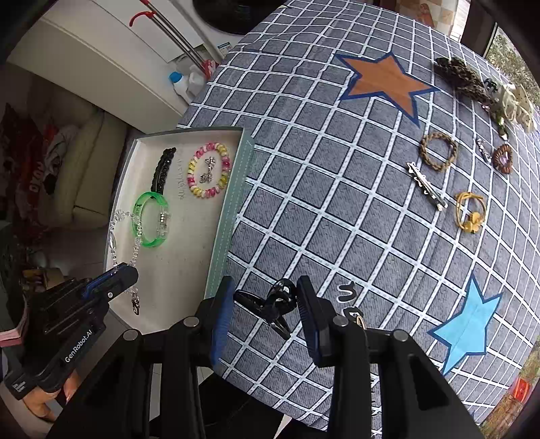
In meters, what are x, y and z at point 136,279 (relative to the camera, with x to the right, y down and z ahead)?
(-0.128, 0.049, 0.176)

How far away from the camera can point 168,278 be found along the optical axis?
260mm

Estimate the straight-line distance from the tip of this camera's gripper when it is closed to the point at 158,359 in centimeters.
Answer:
8.2

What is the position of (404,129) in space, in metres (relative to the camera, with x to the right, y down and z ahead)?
(0.169, -0.121, 0.187)

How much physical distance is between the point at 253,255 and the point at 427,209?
0.203m

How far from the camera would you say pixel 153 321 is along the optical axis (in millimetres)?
266

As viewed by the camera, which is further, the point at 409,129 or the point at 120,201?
the point at 120,201

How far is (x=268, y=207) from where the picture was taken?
23.0cm

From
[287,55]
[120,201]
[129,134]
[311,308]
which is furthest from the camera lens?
[129,134]

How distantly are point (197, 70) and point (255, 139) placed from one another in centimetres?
92.3

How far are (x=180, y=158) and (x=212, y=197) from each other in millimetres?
92

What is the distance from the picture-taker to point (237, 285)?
233 millimetres

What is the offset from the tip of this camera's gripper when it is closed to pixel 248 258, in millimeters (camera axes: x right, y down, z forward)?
(-19, -6, 102)

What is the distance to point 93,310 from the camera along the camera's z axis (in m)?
0.111

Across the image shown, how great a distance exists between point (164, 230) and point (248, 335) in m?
0.174

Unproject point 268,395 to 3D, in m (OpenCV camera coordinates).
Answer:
(0.006, 0.212, 0.204)

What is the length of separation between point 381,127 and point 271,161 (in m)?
0.143

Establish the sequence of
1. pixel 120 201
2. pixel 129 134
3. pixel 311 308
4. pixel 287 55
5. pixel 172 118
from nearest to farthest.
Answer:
1. pixel 311 308
2. pixel 287 55
3. pixel 120 201
4. pixel 172 118
5. pixel 129 134

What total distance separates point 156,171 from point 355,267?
11.76 inches

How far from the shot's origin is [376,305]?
0.602 feet

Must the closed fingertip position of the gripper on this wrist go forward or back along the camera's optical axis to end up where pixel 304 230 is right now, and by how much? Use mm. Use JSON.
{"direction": "forward", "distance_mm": 86}

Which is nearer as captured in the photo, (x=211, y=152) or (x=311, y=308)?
(x=311, y=308)

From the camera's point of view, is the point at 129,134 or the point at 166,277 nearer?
the point at 166,277

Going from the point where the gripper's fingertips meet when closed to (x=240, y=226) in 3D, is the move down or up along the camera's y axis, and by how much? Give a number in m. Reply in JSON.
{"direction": "up", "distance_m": 0.041}

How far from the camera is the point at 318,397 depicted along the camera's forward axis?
18.6cm

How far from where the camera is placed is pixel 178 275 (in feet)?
0.838

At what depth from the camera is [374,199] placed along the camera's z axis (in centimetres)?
19.5
